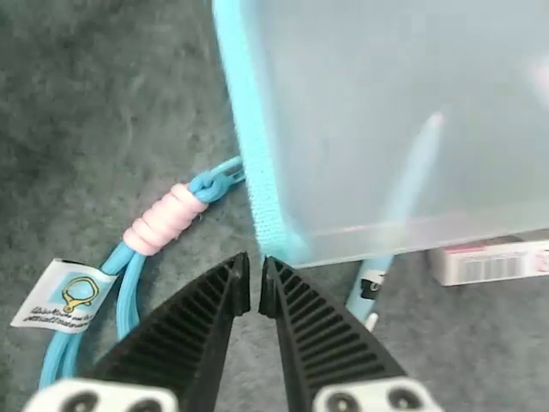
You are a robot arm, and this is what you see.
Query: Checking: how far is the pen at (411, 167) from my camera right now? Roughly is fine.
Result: 17 cm.
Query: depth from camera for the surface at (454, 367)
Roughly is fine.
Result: 19 cm.
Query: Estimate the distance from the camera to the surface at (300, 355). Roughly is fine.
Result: 9 cm.
